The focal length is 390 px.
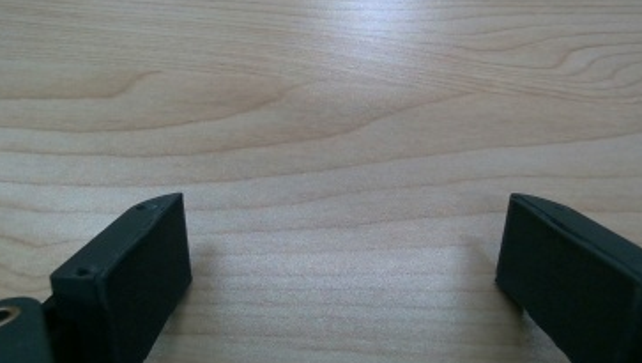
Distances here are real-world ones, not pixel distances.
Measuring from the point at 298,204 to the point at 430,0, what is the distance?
105mm

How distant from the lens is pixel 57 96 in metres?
0.129

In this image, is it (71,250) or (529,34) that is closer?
(71,250)

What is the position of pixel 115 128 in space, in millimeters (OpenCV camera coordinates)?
(-66, -17, 123)

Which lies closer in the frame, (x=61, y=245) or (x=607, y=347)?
(x=607, y=347)

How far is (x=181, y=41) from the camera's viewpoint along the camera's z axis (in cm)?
14.4

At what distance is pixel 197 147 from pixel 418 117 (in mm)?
72

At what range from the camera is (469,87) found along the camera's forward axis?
134 millimetres

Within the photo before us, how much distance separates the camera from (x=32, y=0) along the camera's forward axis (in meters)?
0.154

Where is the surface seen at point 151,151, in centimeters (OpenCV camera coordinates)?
(-5.3, -0.9, 11.9)

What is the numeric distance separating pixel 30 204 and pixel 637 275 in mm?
142

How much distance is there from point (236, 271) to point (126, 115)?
6.7 cm

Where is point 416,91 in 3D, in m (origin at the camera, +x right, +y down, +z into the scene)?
(0.033, -0.031, 0.133)

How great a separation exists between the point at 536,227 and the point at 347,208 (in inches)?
1.93

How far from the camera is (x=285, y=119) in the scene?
126 millimetres

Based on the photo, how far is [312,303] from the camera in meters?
0.097

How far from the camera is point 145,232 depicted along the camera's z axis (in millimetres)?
69

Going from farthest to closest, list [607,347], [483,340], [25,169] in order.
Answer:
[25,169] → [483,340] → [607,347]

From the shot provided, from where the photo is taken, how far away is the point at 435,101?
13.1cm

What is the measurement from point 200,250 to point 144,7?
0.354 feet

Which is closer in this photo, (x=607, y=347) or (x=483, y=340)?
(x=607, y=347)

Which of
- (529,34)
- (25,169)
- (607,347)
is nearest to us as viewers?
(607,347)

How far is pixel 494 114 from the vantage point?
12.9 centimetres
